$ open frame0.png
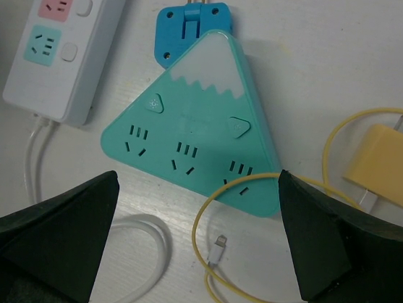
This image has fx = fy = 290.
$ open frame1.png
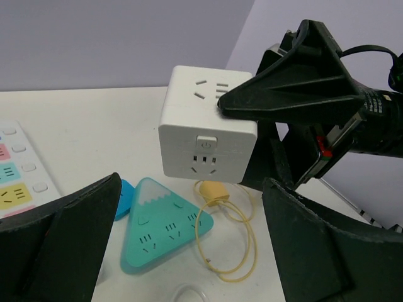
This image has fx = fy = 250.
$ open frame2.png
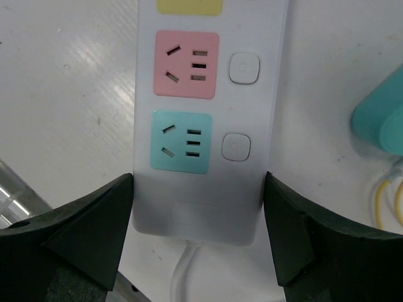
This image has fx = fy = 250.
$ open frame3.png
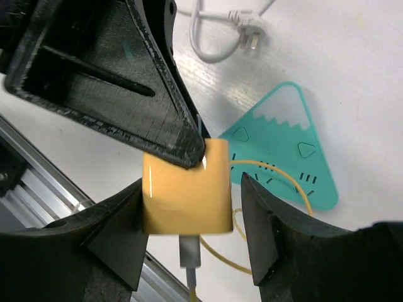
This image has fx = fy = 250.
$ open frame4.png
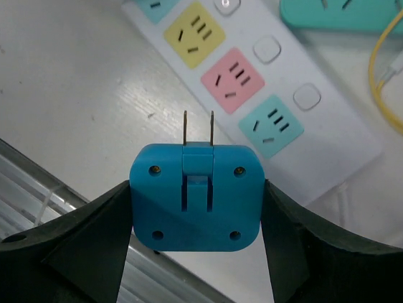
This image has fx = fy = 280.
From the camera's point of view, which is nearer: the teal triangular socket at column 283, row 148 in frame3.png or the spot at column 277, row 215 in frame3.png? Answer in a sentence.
The closer one is the spot at column 277, row 215 in frame3.png.

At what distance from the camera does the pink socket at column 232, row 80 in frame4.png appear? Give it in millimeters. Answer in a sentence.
It's 198 mm away.

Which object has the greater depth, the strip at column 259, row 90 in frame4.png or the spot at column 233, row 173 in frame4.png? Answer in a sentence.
The strip at column 259, row 90 in frame4.png is the more distant one.

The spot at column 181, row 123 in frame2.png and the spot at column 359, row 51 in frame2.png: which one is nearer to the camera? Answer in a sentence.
The spot at column 181, row 123 in frame2.png sits closer.

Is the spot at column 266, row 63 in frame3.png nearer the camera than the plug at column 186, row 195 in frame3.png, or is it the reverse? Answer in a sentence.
The nearer one is the plug at column 186, row 195 in frame3.png.

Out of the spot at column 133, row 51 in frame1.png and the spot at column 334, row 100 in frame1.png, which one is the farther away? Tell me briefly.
Farther: the spot at column 133, row 51 in frame1.png

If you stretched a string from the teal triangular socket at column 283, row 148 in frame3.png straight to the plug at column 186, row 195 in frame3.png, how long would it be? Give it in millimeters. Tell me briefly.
Around 165 mm, point to point.

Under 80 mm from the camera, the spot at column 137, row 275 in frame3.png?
no

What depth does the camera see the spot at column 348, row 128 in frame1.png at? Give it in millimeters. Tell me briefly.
Roughly 163 mm.

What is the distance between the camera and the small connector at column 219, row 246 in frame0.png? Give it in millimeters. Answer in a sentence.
That's 228 mm.

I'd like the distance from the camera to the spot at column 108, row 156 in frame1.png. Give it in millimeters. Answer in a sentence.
It's 460 mm away.

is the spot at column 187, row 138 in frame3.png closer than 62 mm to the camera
no

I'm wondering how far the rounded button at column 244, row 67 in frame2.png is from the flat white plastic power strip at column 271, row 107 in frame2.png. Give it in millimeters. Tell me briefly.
Around 24 mm.

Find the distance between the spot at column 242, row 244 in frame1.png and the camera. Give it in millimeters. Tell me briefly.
About 420 mm.

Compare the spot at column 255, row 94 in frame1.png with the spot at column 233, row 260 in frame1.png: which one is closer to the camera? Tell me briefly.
Closer: the spot at column 255, row 94 in frame1.png

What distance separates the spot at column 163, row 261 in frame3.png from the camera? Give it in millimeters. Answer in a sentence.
I'd say 315 mm.

